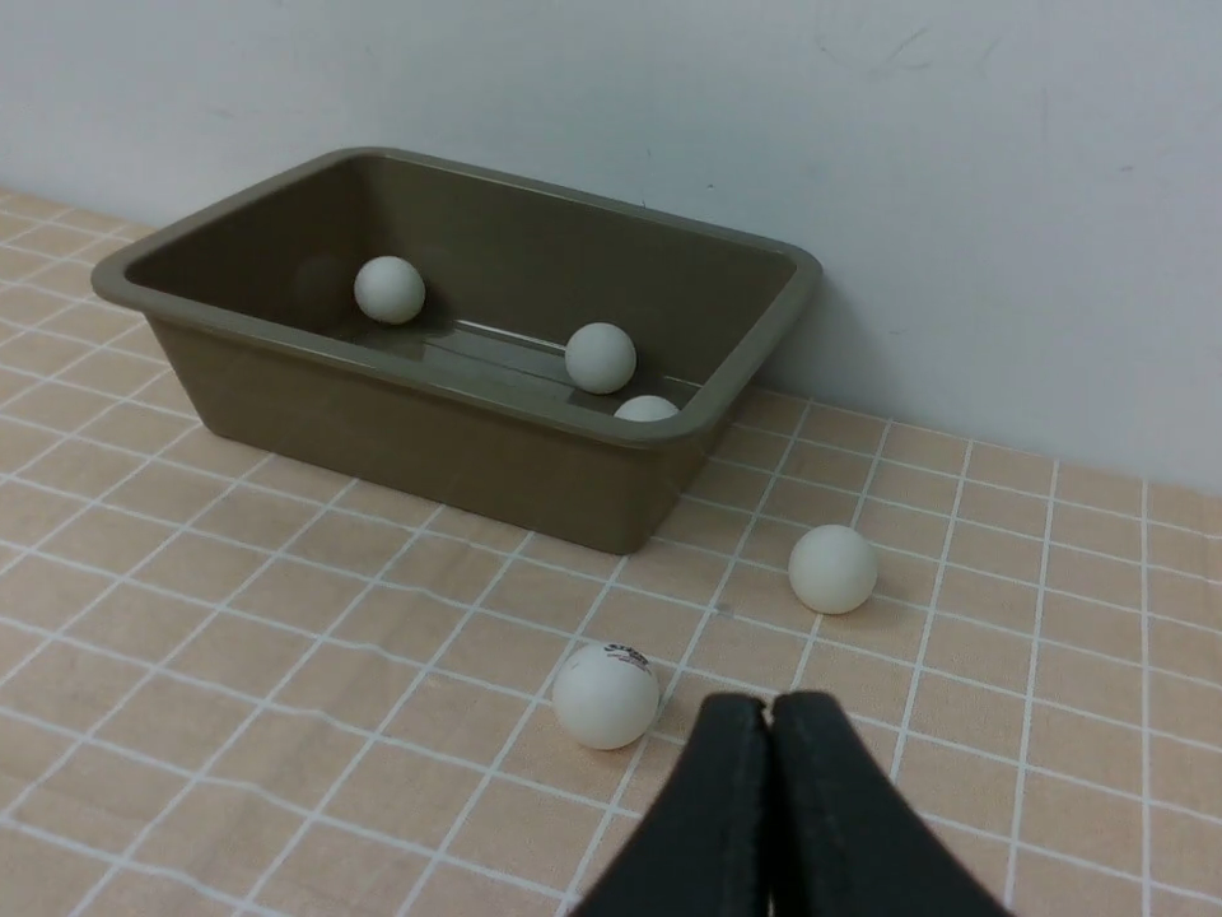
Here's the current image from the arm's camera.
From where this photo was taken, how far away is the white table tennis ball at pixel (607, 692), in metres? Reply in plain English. Depth: 0.425 metres.
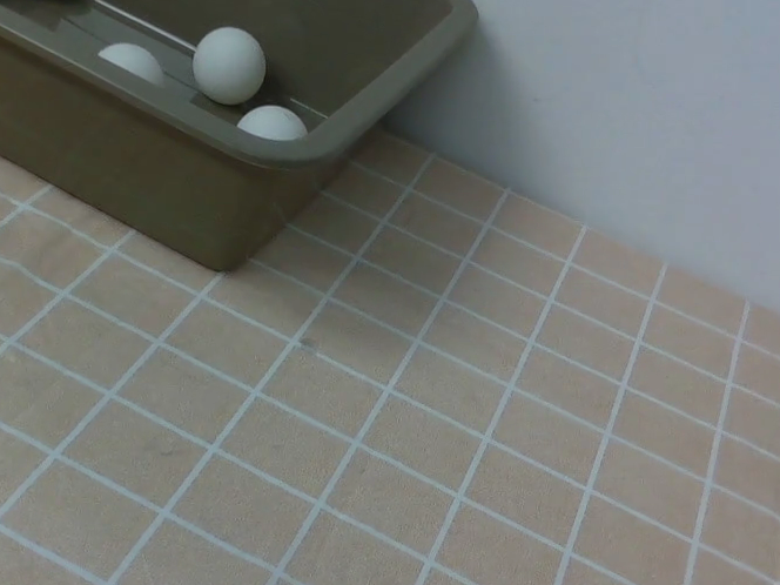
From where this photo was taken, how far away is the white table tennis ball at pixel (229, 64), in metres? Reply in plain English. Depth: 0.581 metres.
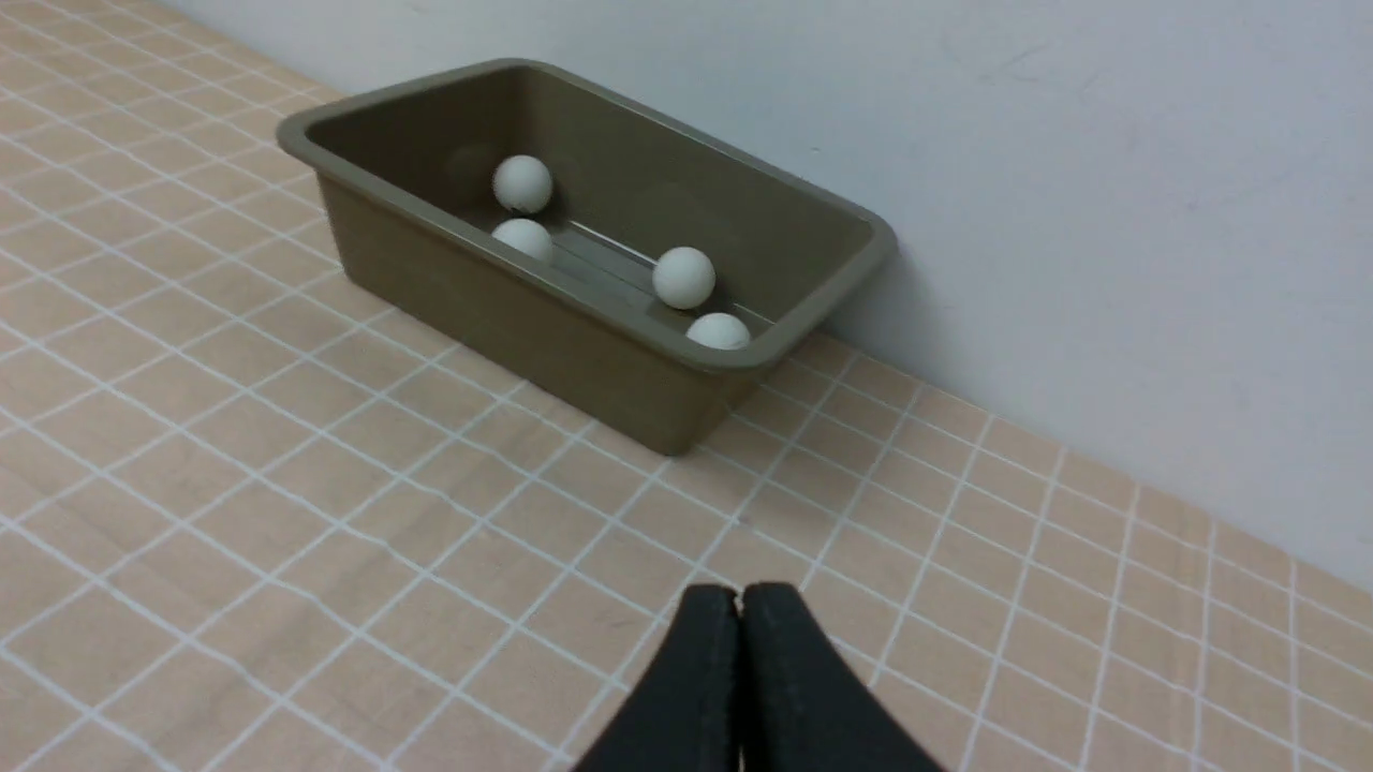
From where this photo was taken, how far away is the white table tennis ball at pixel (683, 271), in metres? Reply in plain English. Depth: 0.617 metres.
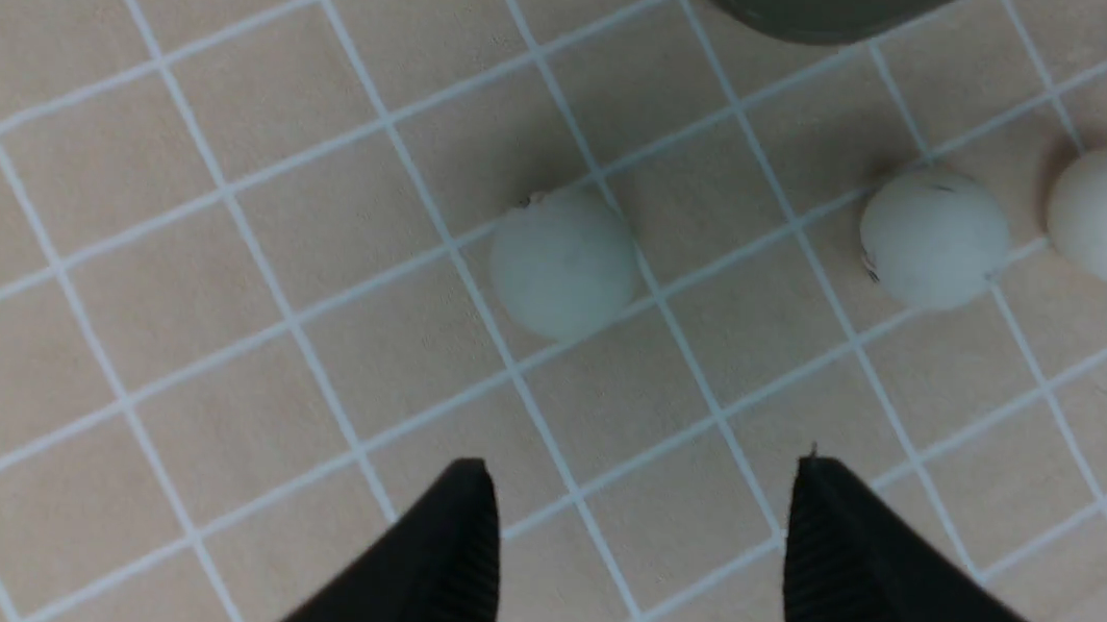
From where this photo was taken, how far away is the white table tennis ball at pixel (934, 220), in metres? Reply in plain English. Depth: 0.254 metres.
